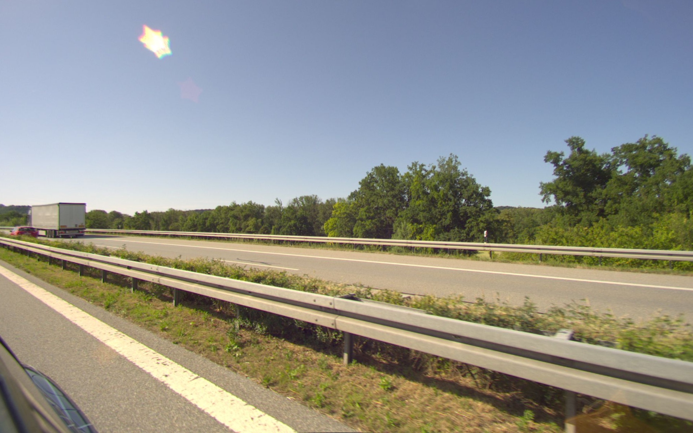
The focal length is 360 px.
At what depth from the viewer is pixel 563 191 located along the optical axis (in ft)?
181

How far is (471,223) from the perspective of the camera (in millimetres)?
71998

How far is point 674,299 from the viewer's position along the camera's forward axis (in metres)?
7.83

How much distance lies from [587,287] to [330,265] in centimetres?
863

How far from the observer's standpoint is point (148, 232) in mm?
41608

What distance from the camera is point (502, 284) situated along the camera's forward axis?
9.97 metres

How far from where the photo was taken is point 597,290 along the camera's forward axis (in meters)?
8.87

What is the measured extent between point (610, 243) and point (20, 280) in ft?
68.7

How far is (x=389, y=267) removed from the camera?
45.6 ft

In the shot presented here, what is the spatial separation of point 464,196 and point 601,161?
26.2 m

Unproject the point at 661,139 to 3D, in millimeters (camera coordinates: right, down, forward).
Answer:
(43330, -9985, 48740)

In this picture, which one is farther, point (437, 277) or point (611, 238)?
point (611, 238)

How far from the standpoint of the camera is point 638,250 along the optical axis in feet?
40.4

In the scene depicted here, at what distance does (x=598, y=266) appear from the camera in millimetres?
12847

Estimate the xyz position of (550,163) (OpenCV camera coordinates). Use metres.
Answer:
(32.23, -7.72, 55.42)

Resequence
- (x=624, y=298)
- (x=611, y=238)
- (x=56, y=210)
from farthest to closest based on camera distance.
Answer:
(x=56, y=210)
(x=611, y=238)
(x=624, y=298)

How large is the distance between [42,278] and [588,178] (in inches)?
2456

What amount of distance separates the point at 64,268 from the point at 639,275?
18.7 m

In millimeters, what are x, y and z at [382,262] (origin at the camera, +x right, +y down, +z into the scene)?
(1808, 1982, 15723)

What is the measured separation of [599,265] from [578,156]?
4914 cm

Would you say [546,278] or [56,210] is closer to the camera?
[546,278]

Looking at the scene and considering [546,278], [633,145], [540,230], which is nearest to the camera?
[546,278]

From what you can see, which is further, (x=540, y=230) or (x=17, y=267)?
(x=540, y=230)
